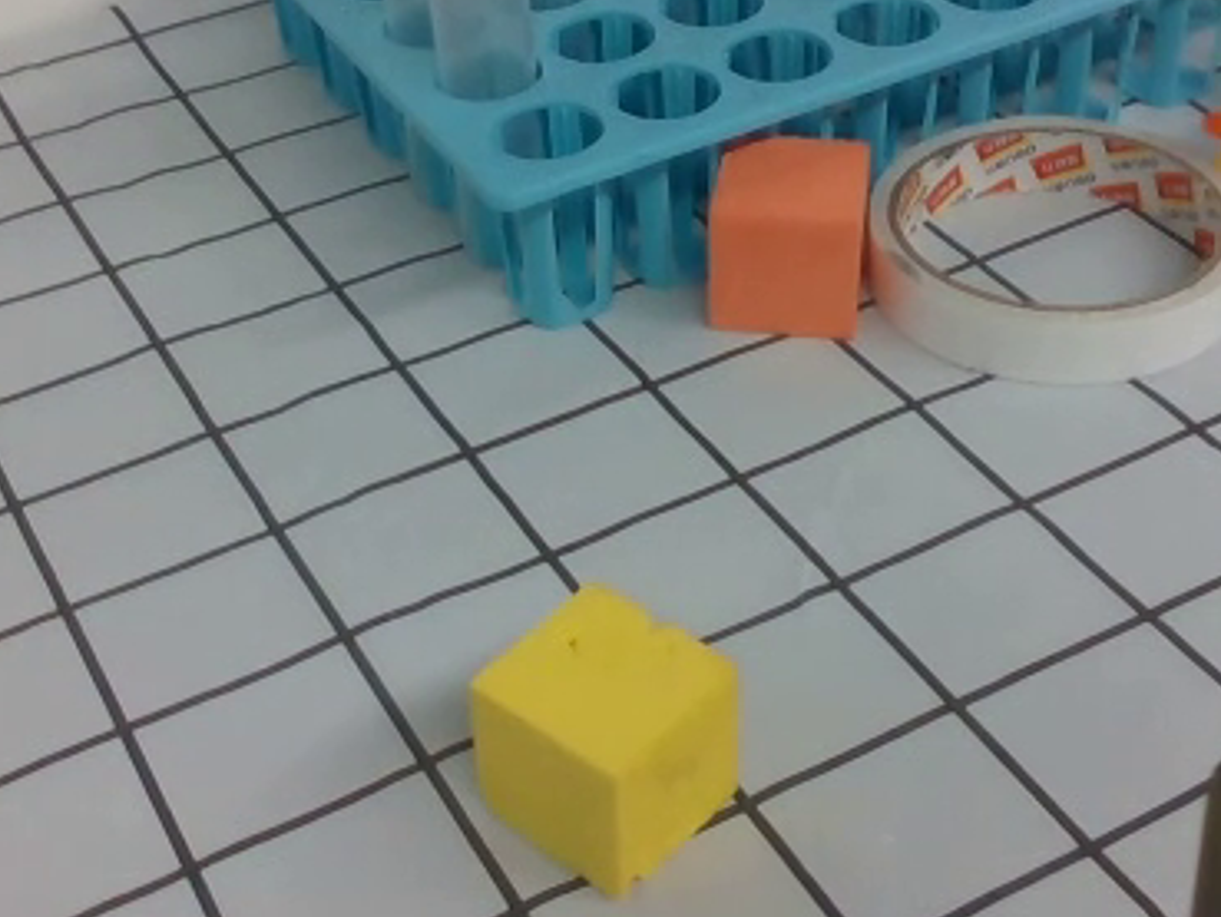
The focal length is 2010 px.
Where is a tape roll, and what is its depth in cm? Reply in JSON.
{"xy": [1060, 345], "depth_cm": 47.2}
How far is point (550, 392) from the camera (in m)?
0.48
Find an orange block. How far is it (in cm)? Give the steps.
Position in the image: (789, 200)
Edge pixels: (778, 334), (795, 139)
Span in pixels = √((795 - 778)² + (334 - 139)²) = 196 px
Real span ≈ 4.8 cm
Distance = focal length × real span / span in pixels = 2010 × 4.8 / 196 = 49.2 cm
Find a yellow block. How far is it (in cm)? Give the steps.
Position in the image: (603, 720)
Edge pixels: (510, 826), (702, 644)
Span in pixels = √((702 - 510)² + (826 - 644)²) = 265 px
Real span ≈ 5.0 cm
Distance = focal length × real span / span in pixels = 2010 × 5.0 / 265 = 37.9 cm
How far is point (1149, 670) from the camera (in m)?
0.40
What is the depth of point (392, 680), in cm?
40.6
